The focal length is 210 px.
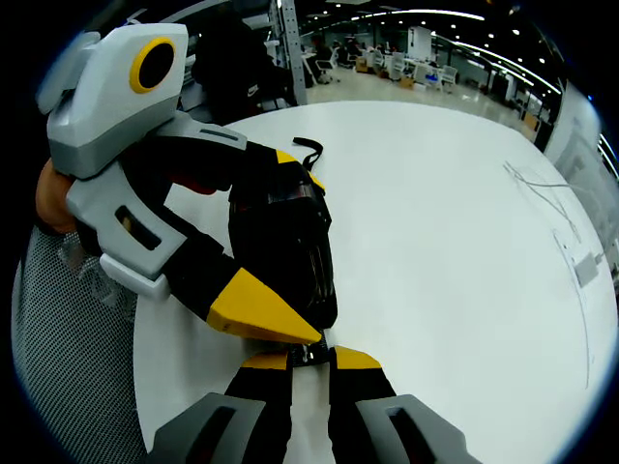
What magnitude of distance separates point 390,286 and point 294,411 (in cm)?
11.4

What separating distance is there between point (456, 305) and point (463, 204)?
0.119m

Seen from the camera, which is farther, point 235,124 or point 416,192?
point 235,124

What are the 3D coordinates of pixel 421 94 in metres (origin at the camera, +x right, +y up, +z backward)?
(1.849, 2.560, -2.365)

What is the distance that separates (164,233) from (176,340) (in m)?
0.126

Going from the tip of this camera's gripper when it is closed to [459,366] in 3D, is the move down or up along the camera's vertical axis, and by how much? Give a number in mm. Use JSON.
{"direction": "down", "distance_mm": 27}

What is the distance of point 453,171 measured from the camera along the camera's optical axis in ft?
0.688

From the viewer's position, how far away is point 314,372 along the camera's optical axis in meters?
0.118

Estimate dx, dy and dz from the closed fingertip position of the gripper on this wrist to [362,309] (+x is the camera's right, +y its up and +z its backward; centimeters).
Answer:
(3.2, 1.6, -1.3)

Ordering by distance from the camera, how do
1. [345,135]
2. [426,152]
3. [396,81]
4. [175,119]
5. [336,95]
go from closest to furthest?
[175,119] → [426,152] → [345,135] → [336,95] → [396,81]

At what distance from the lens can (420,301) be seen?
0.134 metres

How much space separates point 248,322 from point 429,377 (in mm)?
129

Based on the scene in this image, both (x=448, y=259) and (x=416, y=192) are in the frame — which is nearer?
(x=448, y=259)

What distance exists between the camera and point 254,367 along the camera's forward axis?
0.075m

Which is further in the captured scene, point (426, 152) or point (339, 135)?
point (339, 135)

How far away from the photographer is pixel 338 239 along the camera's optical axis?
0.171 m

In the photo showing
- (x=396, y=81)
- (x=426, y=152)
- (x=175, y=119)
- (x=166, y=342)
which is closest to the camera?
(x=175, y=119)

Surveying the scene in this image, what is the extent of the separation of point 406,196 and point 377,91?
328.1 centimetres

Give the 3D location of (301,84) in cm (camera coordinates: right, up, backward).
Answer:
(-4.7, 75.9, -74.1)

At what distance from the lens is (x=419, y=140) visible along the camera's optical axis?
25.5 centimetres

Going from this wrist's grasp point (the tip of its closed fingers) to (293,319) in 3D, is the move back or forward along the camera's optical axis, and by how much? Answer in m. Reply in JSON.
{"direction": "back", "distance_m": 0.051}

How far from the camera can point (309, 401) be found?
0.350ft

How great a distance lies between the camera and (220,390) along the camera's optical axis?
0.111 meters

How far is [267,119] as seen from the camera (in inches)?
13.96

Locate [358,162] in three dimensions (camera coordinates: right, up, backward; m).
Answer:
(0.057, 0.100, -0.228)

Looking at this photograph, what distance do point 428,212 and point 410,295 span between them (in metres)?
0.089

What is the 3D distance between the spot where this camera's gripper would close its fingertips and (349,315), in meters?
0.029
